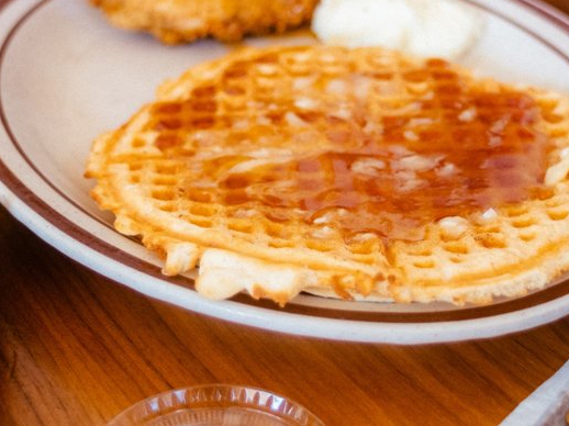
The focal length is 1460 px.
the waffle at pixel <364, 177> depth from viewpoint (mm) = 464
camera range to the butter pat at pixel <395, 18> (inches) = 22.7
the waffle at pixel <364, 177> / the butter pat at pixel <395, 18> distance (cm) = 12.7
